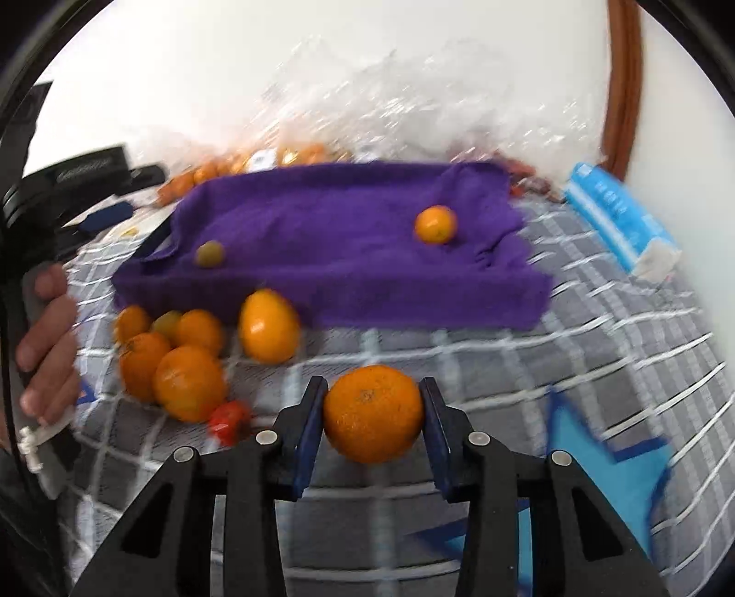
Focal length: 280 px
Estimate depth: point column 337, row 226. Approximately 25.1 centimeters
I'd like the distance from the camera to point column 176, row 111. Approximately 34.1 centimeters
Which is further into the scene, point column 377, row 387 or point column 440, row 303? Point column 440, row 303
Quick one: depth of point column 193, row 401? Approximately 11.3 centimeters
